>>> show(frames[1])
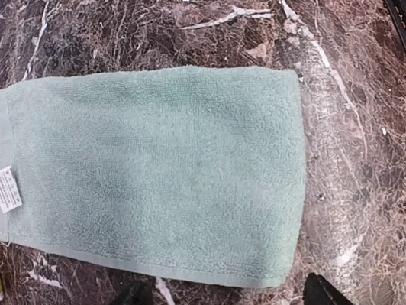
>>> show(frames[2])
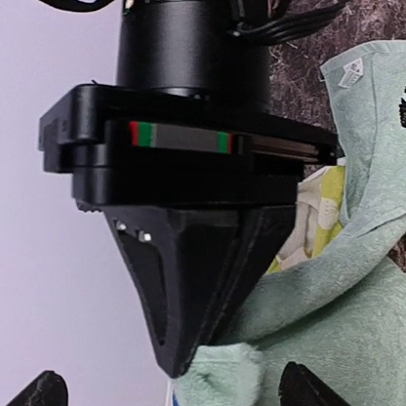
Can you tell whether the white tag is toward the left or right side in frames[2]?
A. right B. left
A.
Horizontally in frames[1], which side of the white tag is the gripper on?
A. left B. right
B.
